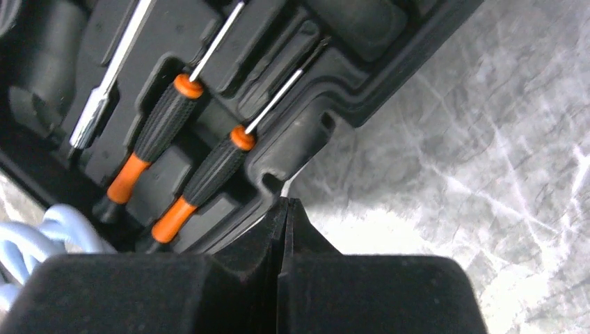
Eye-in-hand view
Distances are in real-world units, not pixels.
For the log: distance between point (x=191, y=287) and point (x=159, y=154)?
Answer: 12.0 centimeters
Let me know the depth of point (x=206, y=208).
Answer: 13.9 centimeters
I wonder if point (x=423, y=67) is further away from the camera than point (x=159, y=154).
Answer: no
Estimate the distance between the camera and point (x=558, y=243).
Answer: 12.7 centimeters
How far away from the viewer does point (x=191, y=287) sit?
Answer: 3.1 centimeters
I'd like to know the distance between point (x=206, y=208) and point (x=423, y=67).
Answer: 11.0 centimeters
